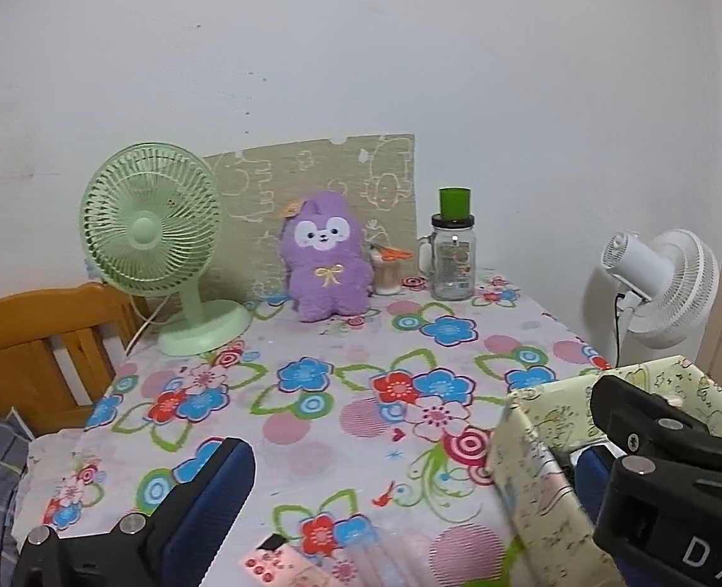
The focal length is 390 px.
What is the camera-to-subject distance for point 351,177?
0.700 metres

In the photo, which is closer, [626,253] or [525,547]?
[525,547]

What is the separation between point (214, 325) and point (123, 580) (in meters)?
0.592

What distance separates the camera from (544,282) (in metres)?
0.838

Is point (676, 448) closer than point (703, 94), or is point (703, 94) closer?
point (676, 448)

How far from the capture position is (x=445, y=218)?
617 mm

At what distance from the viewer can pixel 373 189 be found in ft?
2.344

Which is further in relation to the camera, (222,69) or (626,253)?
(626,253)

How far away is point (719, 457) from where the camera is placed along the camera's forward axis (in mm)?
50

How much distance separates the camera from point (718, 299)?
0.880 metres

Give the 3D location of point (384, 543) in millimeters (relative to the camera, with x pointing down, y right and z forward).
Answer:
(192, 13, 257)

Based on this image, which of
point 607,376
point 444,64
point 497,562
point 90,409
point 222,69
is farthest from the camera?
point 90,409

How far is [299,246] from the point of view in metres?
0.635

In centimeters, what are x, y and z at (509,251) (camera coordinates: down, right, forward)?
(-9.5, 31.8, 79.7)

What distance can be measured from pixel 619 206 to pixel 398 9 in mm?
680

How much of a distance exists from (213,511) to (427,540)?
23.7cm

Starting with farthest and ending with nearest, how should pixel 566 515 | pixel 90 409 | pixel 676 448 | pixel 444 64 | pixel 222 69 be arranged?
pixel 90 409
pixel 444 64
pixel 222 69
pixel 566 515
pixel 676 448

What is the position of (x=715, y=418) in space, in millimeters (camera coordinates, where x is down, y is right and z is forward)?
(99, 295, 211)

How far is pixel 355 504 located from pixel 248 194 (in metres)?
0.565

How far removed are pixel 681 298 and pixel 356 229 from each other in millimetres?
667

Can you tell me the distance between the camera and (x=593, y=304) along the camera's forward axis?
0.882 metres

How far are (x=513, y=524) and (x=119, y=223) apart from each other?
0.553m

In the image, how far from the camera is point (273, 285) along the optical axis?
29.59 inches
